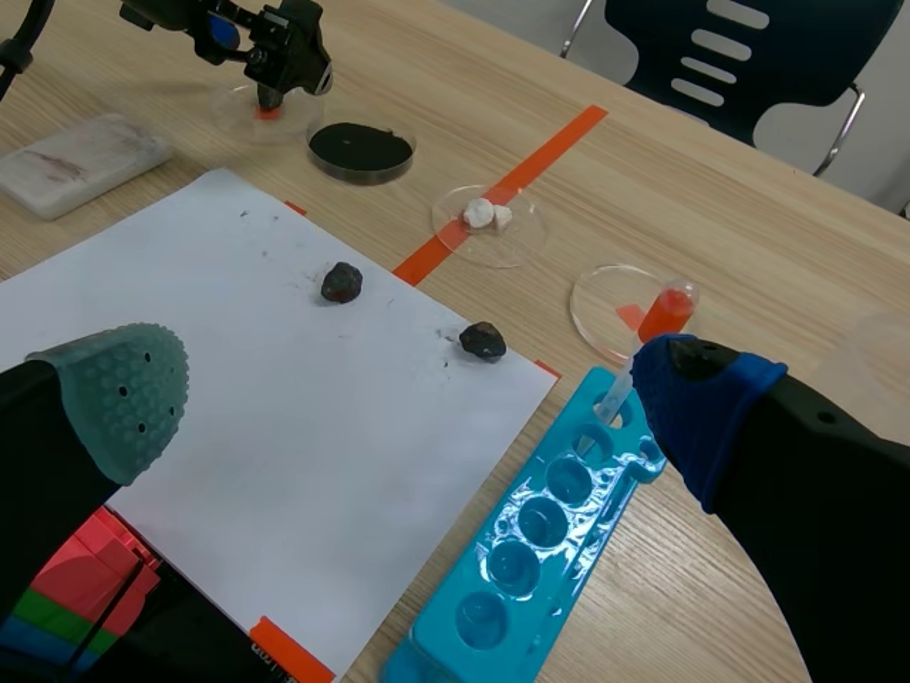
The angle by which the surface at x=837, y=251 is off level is 0 deg.
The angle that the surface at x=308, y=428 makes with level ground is 0 deg.
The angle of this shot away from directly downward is 37 deg.
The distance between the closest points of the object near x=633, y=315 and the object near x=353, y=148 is 7.9 inches.
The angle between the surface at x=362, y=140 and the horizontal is 1 deg.
